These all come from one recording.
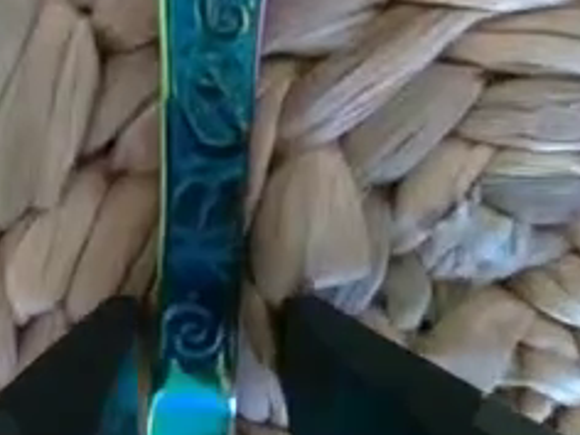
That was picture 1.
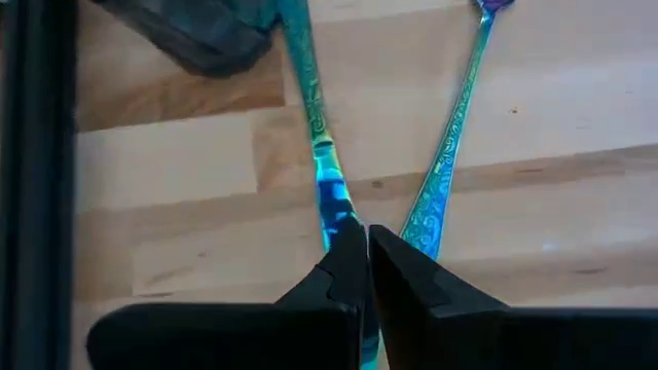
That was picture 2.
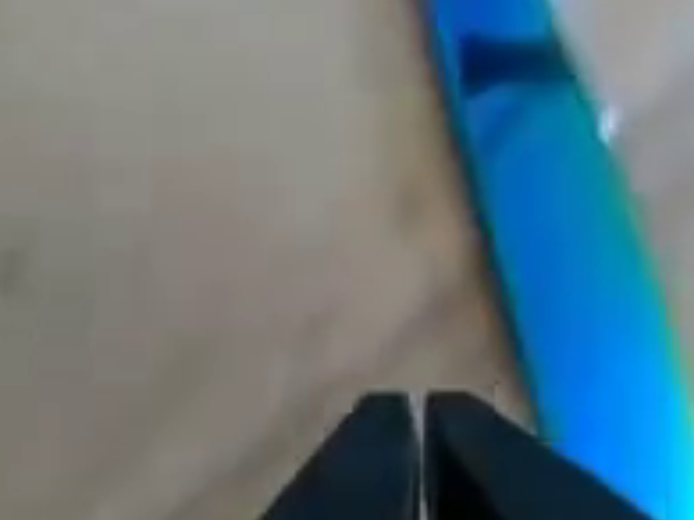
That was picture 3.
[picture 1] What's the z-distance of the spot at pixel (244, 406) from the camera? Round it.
Maybe 11cm.

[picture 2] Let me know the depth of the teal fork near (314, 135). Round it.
Looks like 17cm.

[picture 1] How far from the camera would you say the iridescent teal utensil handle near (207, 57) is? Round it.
I'd estimate 9cm.

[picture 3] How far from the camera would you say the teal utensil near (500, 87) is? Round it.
It's about 12cm away.

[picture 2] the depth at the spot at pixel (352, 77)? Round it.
Depth: 17cm.

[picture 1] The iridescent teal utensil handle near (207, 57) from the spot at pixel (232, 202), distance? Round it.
About 2cm.

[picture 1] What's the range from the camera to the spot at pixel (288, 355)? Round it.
The depth is 10cm.

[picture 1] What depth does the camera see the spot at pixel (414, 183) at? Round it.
11cm.

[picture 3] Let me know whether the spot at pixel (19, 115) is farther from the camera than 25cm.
no

